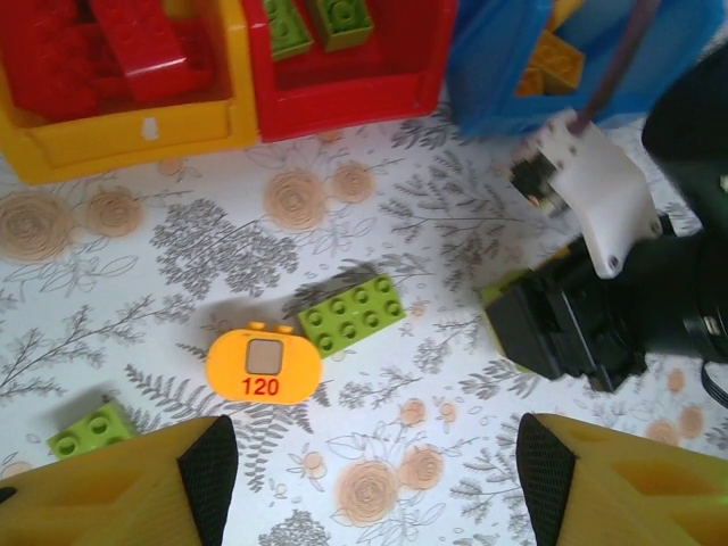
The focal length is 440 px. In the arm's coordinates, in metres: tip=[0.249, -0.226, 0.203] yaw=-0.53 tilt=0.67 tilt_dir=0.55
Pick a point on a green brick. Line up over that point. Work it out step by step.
Green brick: pixel (353, 313)
Spot straight below the gripper: (273, 373)
Offset right in the picture ≈ 0.049 m
Offset up in the picture ≈ 0.033 m
Picture right, in the arm's axes = (cos(yaw), sin(yaw)) = (cos(-0.53), sin(-0.53)) = (0.863, -0.506)
Picture up, in the arm's axes = (-sin(yaw), cos(yaw)) = (0.506, 0.863)
Move = offset right × picture right + offset up × picture up = 0.049 × (0.863, -0.506) + 0.033 × (0.506, 0.863) = (0.059, 0.004) m
New position = tip + move = (0.249, -0.226) + (0.059, 0.004) = (0.308, -0.222) m
Length of the move = √(0.059² + 0.004²) = 0.059 m
Lined up before the move (within 0.02 m)? 0.059 ≥ 0.02, so no
